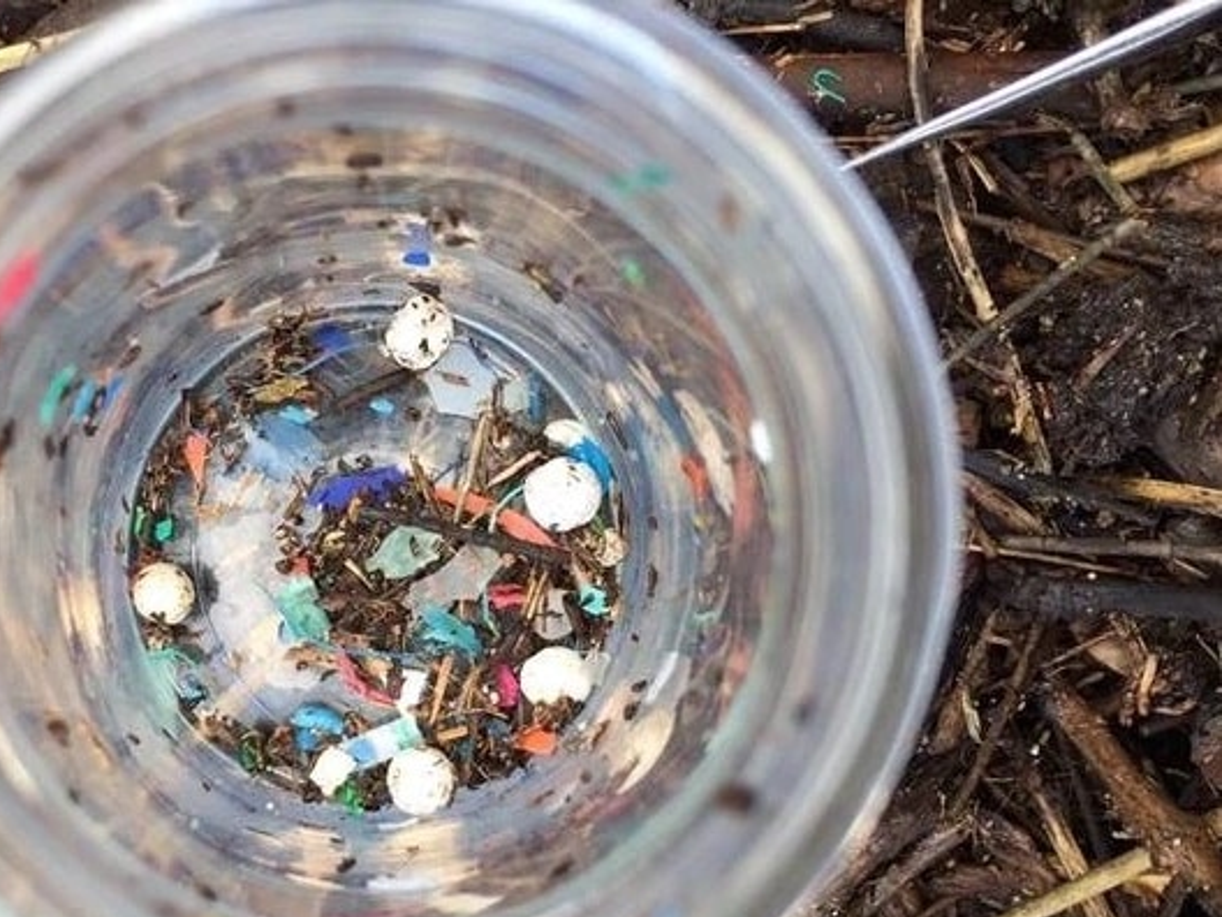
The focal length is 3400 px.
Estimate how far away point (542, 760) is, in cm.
26.1
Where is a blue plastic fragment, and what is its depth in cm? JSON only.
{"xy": [357, 487], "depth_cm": 26.7}
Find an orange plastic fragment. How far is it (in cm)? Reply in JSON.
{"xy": [503, 522], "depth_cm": 26.6}
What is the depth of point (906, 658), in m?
0.220
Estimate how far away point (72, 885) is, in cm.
22.3
